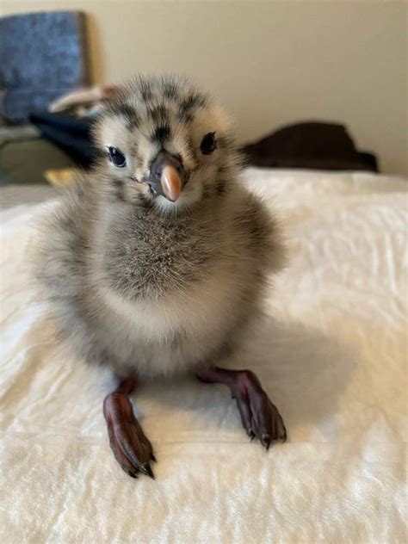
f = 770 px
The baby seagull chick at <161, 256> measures 0.07 metres across.
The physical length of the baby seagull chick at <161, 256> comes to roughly 0.12 metres.
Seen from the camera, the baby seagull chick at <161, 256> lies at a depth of 0.22 metres.
